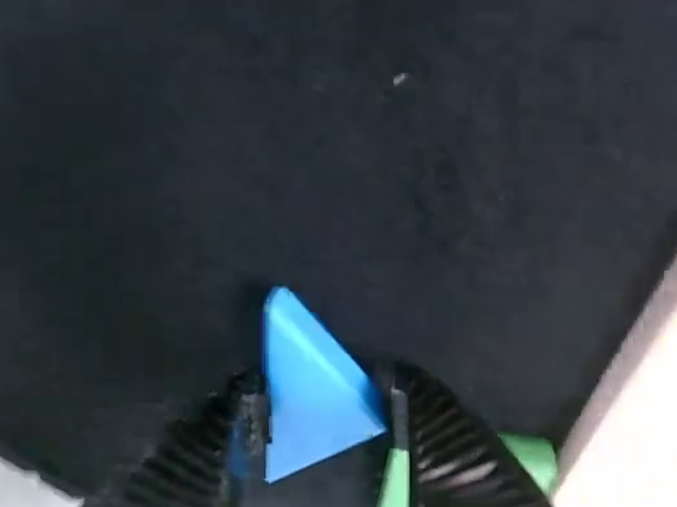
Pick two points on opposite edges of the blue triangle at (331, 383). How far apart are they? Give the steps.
Actual span ≈ 2.2 cm
Edge pixels: (270, 384), (371, 383)
Span in the image = √((371 - 270)² + (384 - 383)²) = 101 px
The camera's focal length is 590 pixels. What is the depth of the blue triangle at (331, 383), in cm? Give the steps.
Depth = focal length · actual span / span in the image = 590 · 2.2 / 101 = 12.9 cm
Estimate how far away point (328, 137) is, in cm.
10.3
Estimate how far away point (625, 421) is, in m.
0.126
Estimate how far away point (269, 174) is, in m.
0.108
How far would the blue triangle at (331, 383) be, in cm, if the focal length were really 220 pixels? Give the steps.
Depth = focal length · actual span / span in the image = 220 · 2.2 / 101 = 4.8 cm
